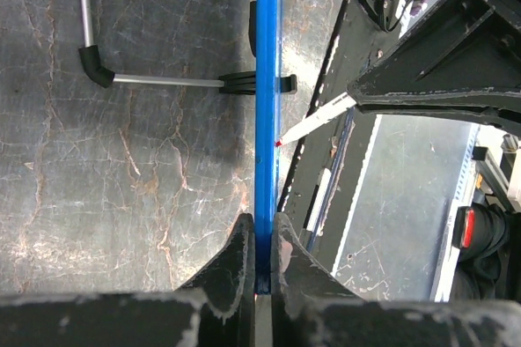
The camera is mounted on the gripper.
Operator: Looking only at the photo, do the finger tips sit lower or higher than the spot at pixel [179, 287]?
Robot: Higher
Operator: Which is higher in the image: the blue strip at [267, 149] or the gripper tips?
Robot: The blue strip at [267, 149]
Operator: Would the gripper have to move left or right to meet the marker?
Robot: Right
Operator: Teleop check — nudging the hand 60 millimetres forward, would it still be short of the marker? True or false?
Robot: True
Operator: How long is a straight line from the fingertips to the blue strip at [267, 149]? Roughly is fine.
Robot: 45 millimetres
